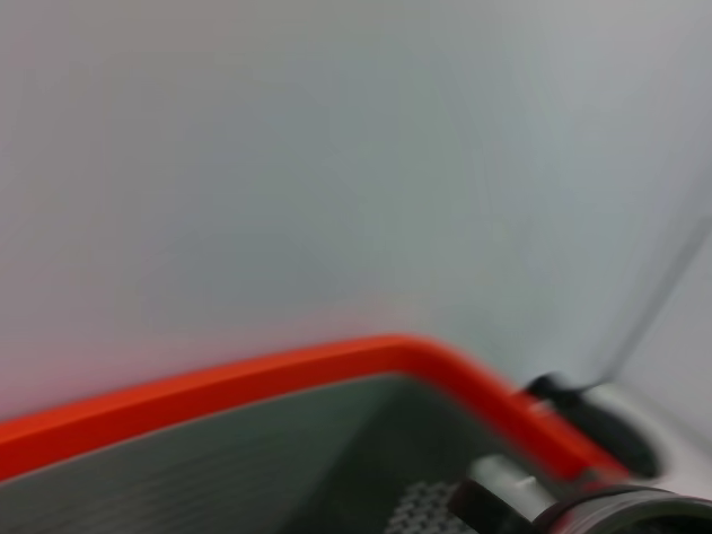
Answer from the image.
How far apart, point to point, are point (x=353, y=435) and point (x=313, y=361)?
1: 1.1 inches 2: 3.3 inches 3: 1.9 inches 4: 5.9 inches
2
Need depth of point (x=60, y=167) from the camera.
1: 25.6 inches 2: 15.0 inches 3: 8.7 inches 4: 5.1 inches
3
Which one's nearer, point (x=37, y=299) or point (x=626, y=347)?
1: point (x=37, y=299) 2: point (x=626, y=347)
1
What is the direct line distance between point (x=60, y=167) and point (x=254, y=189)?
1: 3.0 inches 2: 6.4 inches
1
